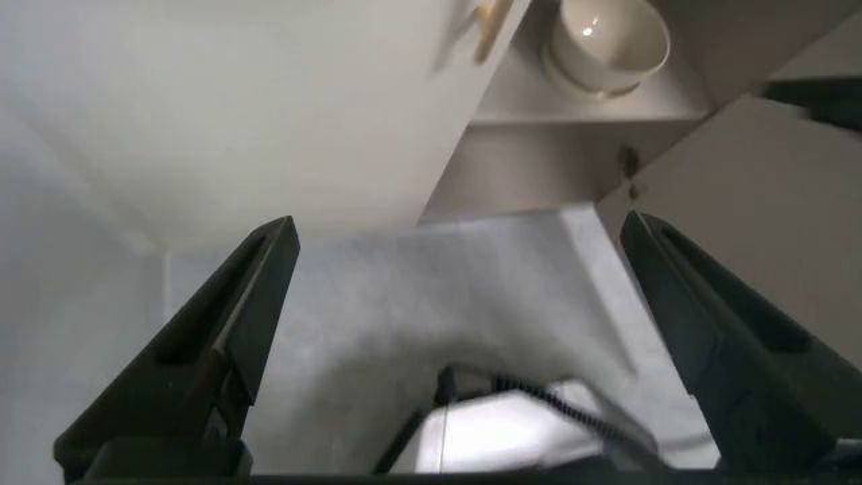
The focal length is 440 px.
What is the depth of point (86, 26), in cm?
27.7
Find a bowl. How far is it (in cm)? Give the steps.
Position in the image: (613, 39)
Edges: (546, 48), (670, 48)
Size in the image = 670 - 546 = 124 px
Physical size ≈ 14.8 cm
Depth = focal length · physical size / size in the image = 440 · 14.8 / 124 = 52.5 cm
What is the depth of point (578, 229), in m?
0.986
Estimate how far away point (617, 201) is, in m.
0.803
